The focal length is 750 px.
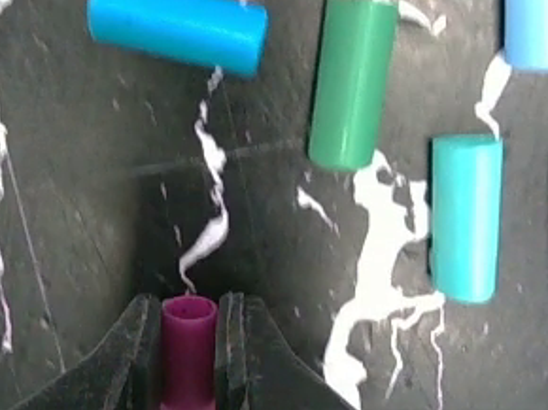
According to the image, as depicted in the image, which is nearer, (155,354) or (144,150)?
(155,354)

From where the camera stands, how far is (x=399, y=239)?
0.489 feet

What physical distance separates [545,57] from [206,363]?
0.081 metres

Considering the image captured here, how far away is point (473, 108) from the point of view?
5.62 inches

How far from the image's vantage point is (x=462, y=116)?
14.3 cm

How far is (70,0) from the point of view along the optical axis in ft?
0.446

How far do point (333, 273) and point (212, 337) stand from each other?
29 mm

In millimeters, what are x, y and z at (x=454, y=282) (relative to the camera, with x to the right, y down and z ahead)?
(34, 15, 143)

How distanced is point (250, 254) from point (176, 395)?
1.24 inches

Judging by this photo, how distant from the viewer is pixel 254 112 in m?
0.142

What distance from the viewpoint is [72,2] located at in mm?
136

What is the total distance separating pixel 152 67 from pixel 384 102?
44mm

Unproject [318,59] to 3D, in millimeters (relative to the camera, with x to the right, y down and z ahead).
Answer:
(8, -27, 140)

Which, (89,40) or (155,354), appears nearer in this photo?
(155,354)

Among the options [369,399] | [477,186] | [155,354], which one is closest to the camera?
[155,354]

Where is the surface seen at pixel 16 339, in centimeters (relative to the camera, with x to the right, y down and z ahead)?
(-5.4, 2.8, 15.3)

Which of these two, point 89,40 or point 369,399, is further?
point 369,399

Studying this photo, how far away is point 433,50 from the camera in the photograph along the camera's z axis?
0.140 m

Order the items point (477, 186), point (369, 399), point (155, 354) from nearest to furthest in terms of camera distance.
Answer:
point (155, 354)
point (477, 186)
point (369, 399)

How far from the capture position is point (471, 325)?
154 millimetres

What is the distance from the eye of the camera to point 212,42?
129mm

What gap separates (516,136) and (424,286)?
0.034 meters

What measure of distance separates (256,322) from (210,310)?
19 mm
